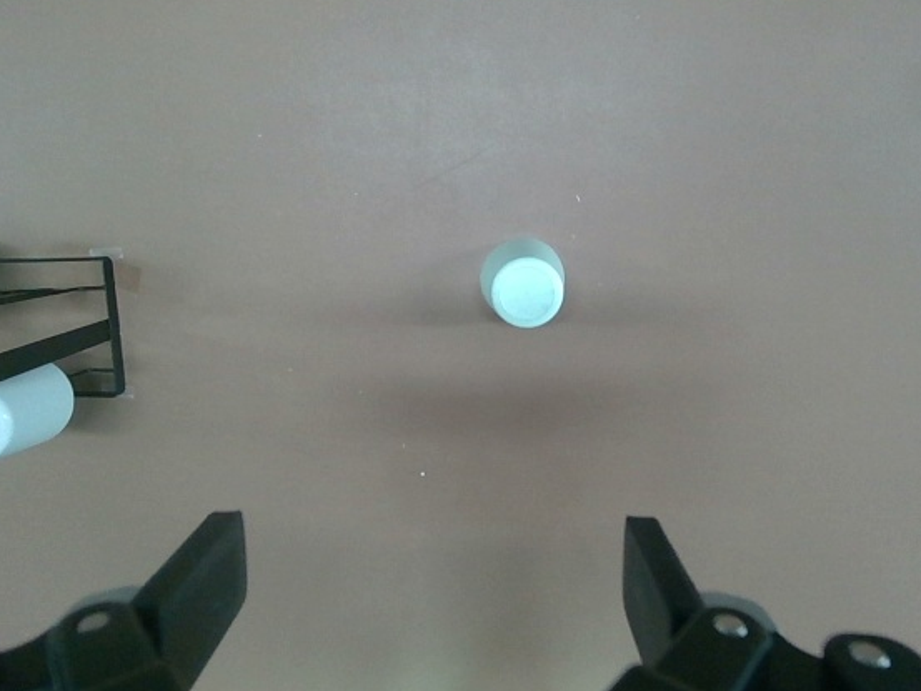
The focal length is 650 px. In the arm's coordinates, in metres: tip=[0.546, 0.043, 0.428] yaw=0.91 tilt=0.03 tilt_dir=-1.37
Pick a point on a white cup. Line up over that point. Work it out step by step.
White cup: pixel (0, 420)
Spot straight below the gripper: (476, 298)
Offset right in the picture ≈ -0.338 m
Offset up in the picture ≈ -0.064 m
Picture right, in the arm's axes = (cos(yaw), sin(yaw)) = (cos(0.91), sin(0.91)) = (0.614, 0.790)
Picture up, in the arm's axes = (-sin(yaw), cos(yaw)) = (-0.790, 0.614)
Move = offset right · picture right + offset up · picture up = -0.338 · (0.614, 0.790) + (-0.064) · (-0.790, 0.614) = (-0.157, -0.306) m
New position = tip + move = (0.546, 0.043) + (-0.157, -0.306) = (0.389, -0.263) m
Distance to move = √((-0.157)² + (-0.306)²) = 0.344 m
Lined up before the move (within 0.02 m)? 0.344 ≥ 0.02, so no
